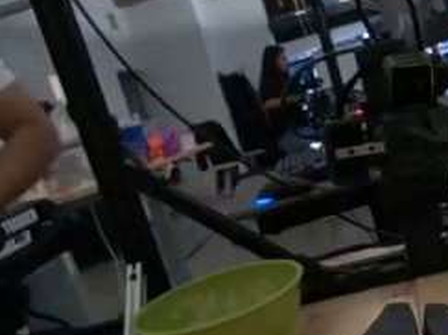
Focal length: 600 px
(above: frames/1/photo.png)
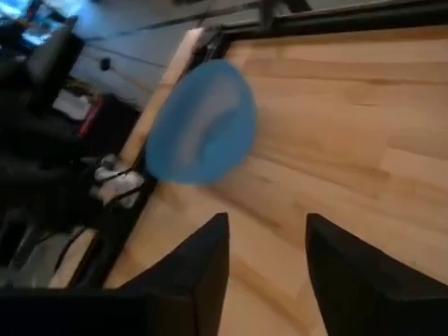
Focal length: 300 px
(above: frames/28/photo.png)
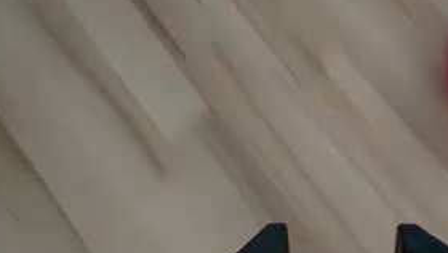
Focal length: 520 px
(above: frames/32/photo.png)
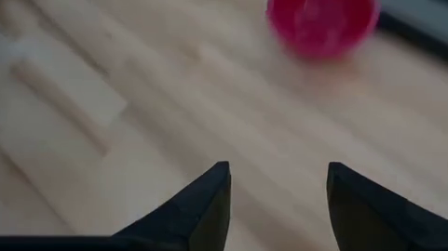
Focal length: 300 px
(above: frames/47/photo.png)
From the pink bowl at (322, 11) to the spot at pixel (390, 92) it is 121 millimetres.
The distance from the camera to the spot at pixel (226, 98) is 351 millimetres.
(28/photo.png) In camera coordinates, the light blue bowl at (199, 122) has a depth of 458 millimetres.
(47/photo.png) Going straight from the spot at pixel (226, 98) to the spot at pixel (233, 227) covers 141 millimetres.
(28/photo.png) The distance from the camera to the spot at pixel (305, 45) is 393 millimetres.
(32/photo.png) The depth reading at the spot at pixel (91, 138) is 419 millimetres.
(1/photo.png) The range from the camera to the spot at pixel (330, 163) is 580 millimetres.
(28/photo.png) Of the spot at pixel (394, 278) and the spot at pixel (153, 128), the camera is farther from the spot at pixel (153, 128).
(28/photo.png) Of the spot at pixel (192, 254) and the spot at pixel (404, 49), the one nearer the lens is the spot at pixel (192, 254).
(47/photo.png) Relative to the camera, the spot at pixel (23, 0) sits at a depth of 468 millimetres.
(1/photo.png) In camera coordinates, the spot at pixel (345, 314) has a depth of 671 millimetres.
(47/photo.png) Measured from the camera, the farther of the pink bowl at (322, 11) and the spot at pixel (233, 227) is the pink bowl at (322, 11).
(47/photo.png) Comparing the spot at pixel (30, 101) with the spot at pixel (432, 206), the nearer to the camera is the spot at pixel (432, 206).
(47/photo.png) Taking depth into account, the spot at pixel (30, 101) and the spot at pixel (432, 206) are 464 millimetres apart.
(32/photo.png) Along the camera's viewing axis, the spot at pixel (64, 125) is 423 millimetres out.
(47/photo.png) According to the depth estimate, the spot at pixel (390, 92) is 319 millimetres from the camera.
